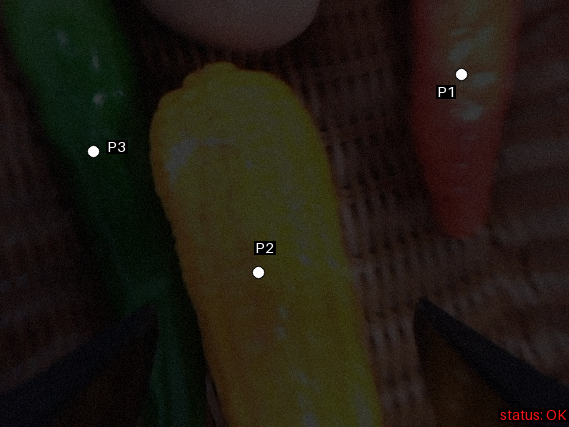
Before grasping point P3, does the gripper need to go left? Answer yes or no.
yes

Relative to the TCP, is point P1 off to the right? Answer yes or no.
yes

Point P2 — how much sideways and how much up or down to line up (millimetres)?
8 left and 9 up

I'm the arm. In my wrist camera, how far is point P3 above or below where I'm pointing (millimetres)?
33 up

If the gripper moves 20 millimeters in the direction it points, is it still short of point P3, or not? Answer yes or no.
yes

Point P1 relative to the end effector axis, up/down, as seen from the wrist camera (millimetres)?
53 up

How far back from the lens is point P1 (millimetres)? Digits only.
147

